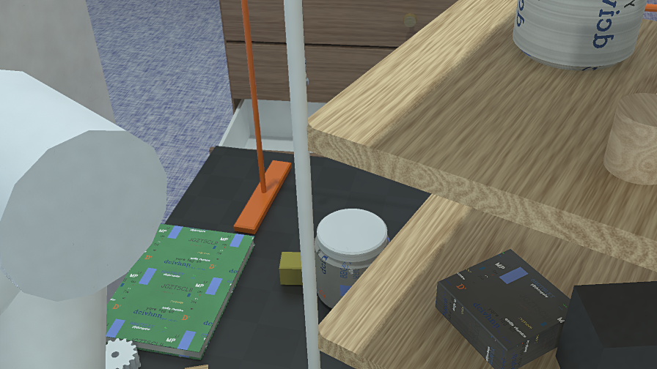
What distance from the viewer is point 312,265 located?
46.8 centimetres

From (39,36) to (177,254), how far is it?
0.35 meters

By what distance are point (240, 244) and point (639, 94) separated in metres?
0.60

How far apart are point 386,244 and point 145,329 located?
28.8 centimetres

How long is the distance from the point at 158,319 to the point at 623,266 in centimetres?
49.6

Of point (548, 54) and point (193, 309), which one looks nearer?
point (548, 54)

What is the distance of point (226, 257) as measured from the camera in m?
0.86

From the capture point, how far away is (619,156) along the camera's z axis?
0.35m

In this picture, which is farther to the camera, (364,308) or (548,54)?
(364,308)

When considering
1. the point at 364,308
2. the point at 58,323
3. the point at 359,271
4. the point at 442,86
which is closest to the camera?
the point at 58,323

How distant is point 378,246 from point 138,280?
301 millimetres

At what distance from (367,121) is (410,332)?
187 mm

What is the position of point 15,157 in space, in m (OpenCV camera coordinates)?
(-0.155, -0.014, 0.338)

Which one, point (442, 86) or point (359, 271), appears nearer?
point (442, 86)

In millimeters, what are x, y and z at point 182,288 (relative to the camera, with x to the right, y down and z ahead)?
(-174, 125, 816)

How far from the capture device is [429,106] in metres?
0.42

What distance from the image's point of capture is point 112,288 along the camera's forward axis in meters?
1.18

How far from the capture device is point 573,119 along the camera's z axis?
40.0cm

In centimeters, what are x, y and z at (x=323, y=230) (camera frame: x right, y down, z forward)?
(-0.5, 5.3, 76.8)

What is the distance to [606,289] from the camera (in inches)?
17.45

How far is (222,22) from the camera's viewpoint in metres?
1.47

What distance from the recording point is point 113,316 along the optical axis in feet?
2.57

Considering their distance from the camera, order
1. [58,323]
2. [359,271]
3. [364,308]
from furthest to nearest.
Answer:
[359,271]
[364,308]
[58,323]
